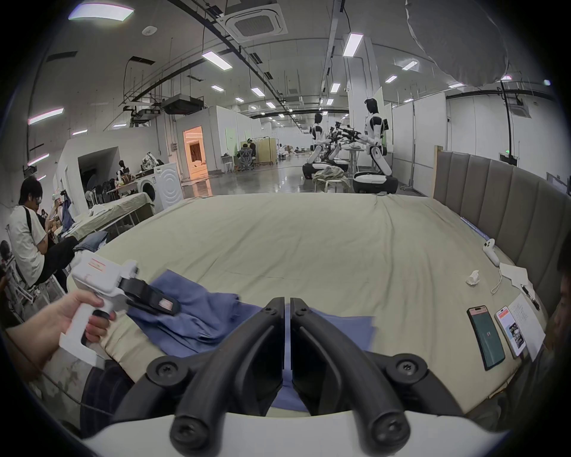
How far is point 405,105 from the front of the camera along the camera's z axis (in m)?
2.227

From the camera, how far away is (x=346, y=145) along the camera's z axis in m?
3.953

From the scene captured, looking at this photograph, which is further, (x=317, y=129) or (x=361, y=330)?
(x=317, y=129)

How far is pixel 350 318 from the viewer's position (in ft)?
0.893

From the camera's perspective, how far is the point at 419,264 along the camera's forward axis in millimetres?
370

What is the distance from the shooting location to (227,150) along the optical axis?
6.489m

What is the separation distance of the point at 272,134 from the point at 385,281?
7696 mm

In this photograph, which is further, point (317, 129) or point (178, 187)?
point (317, 129)

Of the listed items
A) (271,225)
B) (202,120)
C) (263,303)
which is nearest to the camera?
(263,303)

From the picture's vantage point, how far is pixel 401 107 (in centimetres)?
244.3

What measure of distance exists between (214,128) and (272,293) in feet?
24.912

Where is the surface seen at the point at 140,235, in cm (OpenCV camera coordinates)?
(-77.1, 3.4, 68.7)

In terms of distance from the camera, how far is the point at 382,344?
8.43 inches

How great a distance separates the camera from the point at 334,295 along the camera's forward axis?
0.334 meters

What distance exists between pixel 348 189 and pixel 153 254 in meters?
1.584

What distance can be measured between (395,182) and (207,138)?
278.21 inches

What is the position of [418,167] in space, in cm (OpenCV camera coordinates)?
(246.9, -113.7, 235.9)

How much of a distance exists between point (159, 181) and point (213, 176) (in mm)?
4327

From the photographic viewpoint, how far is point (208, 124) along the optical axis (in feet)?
19.023

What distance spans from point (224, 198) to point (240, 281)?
883 mm

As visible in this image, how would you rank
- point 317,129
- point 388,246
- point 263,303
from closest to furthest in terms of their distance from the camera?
point 263,303, point 388,246, point 317,129

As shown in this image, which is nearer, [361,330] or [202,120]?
[361,330]

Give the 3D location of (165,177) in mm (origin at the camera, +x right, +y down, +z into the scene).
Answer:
(-1982, -842, 2254)
